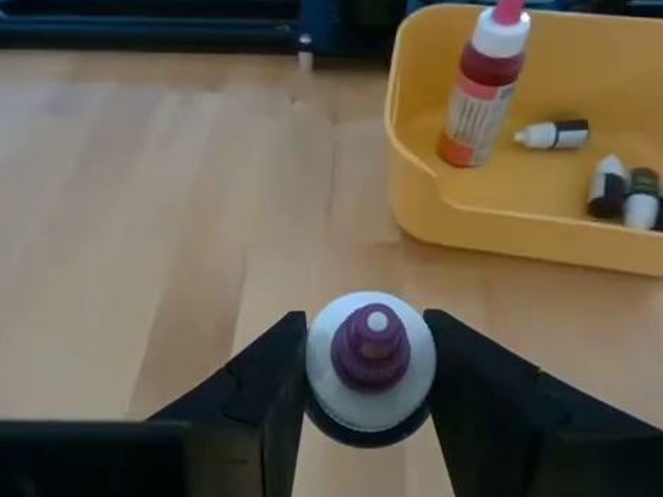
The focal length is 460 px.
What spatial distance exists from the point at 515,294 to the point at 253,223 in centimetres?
16.2

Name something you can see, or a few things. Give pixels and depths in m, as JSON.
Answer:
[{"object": "yellow tray", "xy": [518, 219], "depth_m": 0.237}, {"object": "purple-tipped bottle", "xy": [369, 360], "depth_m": 0.083}, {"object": "upright red bottle", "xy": [484, 81], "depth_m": 0.262}]

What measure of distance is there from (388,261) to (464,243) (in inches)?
1.78

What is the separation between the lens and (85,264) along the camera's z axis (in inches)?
10.72

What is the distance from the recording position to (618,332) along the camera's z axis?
10.07 inches

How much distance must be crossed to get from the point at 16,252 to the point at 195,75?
7.63 inches

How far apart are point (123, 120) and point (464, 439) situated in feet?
1.135

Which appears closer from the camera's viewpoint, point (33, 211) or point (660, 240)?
point (660, 240)

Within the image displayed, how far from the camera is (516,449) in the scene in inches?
2.48

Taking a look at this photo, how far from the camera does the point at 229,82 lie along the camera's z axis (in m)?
0.368

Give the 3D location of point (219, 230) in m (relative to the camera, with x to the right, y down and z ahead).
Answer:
(-0.071, -0.011, 0.288)

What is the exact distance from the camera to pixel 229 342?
0.248 meters

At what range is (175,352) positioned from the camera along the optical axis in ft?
0.800

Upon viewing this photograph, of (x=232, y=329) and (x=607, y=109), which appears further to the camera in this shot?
(x=607, y=109)

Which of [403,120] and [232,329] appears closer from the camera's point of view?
[232,329]

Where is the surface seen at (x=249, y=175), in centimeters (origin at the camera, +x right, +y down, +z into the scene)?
(-5.7, -5.0, 31.3)

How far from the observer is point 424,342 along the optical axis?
91 millimetres

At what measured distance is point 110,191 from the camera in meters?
0.304
